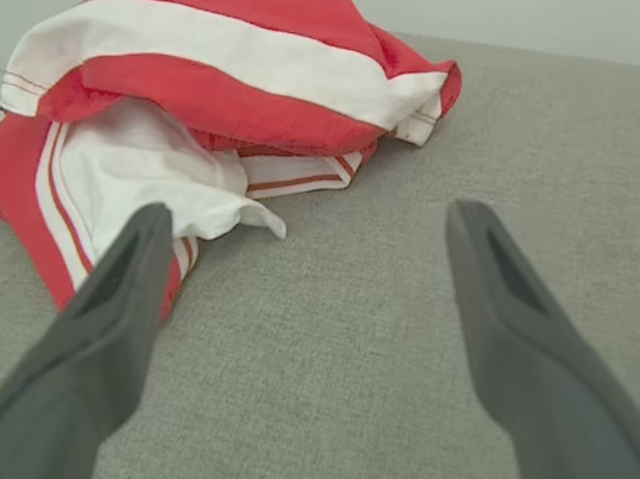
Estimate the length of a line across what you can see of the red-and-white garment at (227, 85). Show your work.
Real span ≈ 20.6 cm
Opposite edges: (14, 227), (353, 3)
Span in the image = sqrt((353 - 14)^2 + (227 - 3)^2) = 406 px
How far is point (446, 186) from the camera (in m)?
0.348
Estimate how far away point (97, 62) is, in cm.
30.2
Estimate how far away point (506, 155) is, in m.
0.369
